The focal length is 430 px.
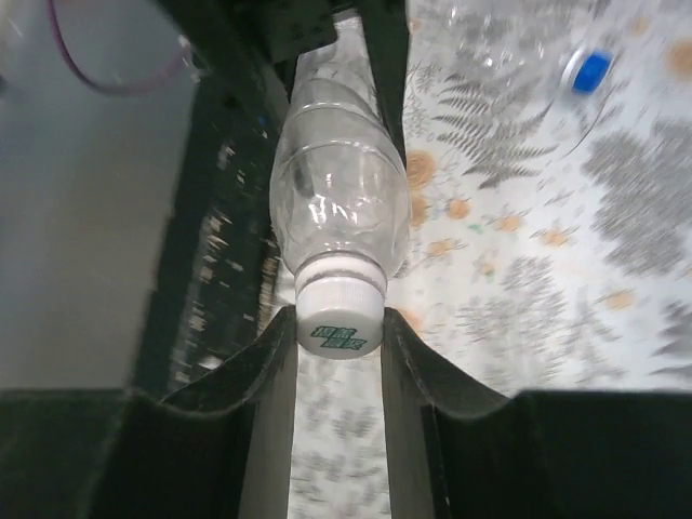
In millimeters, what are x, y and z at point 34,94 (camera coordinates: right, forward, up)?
(-452, 608, 246)

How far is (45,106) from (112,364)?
0.41m

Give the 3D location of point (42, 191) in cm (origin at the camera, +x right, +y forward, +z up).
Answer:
(-38.2, 52.9, 9.1)

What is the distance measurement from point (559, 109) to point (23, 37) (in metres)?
0.80

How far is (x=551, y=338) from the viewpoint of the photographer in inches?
11.91

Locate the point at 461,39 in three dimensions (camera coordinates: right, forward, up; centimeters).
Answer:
(11.1, 40.7, 21.7)

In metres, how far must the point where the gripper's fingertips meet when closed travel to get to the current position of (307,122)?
0.08

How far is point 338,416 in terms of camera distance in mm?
324

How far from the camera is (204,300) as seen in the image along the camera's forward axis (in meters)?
0.40

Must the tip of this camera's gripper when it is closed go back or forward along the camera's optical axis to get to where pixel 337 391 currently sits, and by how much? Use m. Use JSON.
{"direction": "forward", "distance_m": 0.181}

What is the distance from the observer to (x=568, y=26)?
38.2 cm

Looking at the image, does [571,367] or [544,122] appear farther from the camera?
[544,122]

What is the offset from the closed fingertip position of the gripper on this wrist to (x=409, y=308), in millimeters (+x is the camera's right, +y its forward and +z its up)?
(52, 191, -16)

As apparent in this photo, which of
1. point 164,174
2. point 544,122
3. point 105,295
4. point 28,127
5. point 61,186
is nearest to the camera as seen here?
point 544,122

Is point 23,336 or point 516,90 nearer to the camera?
point 516,90

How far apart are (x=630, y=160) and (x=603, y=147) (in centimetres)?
2.2

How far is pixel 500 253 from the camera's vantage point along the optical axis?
1.094 feet

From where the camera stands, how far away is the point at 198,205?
44.2 cm

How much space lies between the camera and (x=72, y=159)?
0.53 meters

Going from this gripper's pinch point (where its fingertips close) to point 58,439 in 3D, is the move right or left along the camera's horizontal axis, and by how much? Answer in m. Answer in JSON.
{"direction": "left", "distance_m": 0.021}

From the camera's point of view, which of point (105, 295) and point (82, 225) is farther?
point (82, 225)

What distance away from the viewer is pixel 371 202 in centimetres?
15.4

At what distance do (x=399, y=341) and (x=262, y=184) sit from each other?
0.35m

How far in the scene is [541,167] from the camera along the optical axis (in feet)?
1.14

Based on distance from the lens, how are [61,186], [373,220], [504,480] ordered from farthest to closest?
[61,186], [373,220], [504,480]

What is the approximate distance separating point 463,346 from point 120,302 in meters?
0.34

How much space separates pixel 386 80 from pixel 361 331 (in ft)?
0.40
